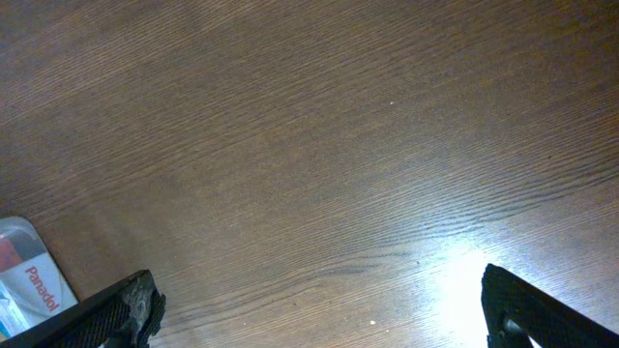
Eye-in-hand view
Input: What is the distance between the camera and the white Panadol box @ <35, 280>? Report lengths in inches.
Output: 11.7 in
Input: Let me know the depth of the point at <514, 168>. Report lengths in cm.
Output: 29.9 cm
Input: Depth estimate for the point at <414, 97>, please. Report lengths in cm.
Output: 29.1 cm
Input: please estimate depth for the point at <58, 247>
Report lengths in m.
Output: 0.330 m
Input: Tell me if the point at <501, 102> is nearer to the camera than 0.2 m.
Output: no
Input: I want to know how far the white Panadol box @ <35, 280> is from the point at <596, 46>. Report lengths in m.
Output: 0.562 m
